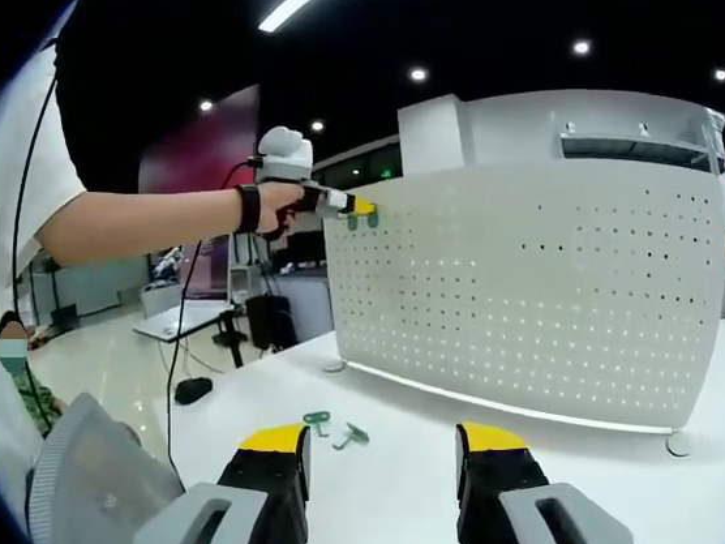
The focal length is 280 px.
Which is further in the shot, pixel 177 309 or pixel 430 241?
pixel 177 309

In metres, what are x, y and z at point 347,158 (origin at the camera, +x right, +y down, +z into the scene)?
(-0.271, -1.909, 4.356)

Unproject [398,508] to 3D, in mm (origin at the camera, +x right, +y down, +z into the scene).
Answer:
(33, 247, 210)

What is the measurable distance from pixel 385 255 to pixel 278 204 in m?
0.216

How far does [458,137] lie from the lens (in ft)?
7.877

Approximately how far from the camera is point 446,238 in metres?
0.395

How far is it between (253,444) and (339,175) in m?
4.759

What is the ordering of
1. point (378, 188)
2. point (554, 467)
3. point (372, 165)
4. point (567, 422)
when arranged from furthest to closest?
point (372, 165), point (378, 188), point (567, 422), point (554, 467)

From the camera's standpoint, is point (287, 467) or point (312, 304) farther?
point (312, 304)

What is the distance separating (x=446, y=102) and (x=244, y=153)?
2583mm

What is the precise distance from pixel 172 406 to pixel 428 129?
3021 millimetres

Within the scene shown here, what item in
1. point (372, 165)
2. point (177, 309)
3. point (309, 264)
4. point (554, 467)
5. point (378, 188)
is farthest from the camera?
point (372, 165)

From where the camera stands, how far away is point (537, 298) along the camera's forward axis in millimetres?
310

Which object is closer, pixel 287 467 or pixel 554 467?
pixel 287 467

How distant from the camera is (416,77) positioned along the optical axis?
2.119 metres

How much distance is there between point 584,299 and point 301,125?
4214 mm

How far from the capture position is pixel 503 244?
1.100ft

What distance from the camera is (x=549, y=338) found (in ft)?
0.988

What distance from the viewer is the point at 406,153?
2829 millimetres

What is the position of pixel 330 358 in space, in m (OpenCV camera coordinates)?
(-0.079, 0.207, 0.641)

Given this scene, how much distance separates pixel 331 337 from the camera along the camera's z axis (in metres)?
0.785

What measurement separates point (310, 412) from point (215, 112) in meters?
0.848

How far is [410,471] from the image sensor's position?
0.264 meters
